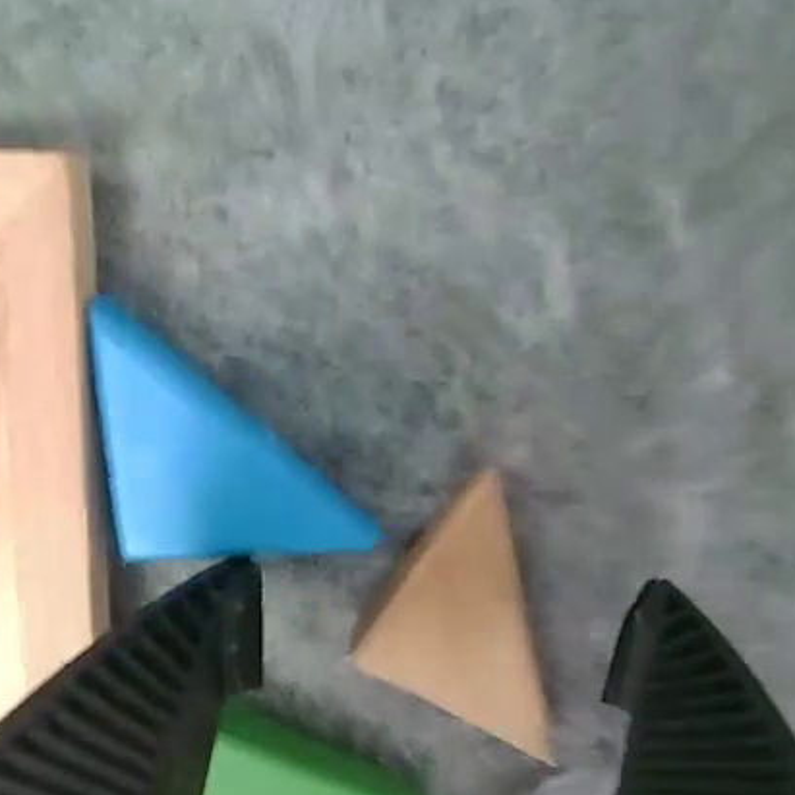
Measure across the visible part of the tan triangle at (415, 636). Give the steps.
Actual span: about 2.5 cm
Edge pixels: (353, 649), (529, 613)
Span in the image = sqrt((529 - 353)^2 + (649 - 613)^2) = 180 px
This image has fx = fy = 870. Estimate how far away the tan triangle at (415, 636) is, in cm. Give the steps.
Depth = focal length * actual span / span in the image = 870 * 2.5 / 180 = 12.1 cm
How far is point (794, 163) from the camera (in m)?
0.110
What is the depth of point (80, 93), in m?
0.110
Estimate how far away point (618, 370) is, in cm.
11.7
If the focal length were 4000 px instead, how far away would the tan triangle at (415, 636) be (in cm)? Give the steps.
Depth = focal length * actual span / span in the image = 4000 * 2.5 / 180 = 55.6 cm
